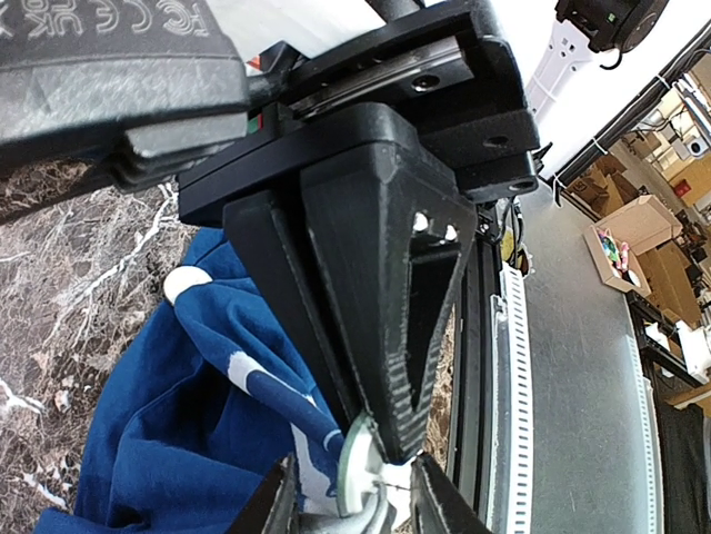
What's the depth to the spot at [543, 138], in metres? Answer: 0.417
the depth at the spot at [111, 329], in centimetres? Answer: 25.8
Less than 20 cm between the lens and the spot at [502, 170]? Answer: Yes.
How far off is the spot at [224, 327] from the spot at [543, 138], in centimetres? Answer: 42.3
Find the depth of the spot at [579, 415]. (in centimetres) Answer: 43.2
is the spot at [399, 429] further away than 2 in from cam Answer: Yes.
